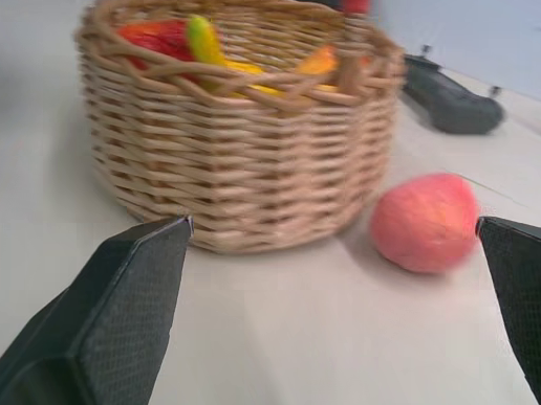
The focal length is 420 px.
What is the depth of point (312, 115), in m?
0.199
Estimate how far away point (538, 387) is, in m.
0.074
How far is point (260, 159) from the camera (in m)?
0.203
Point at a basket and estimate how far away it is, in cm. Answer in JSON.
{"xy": [271, 170], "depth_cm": 20.6}
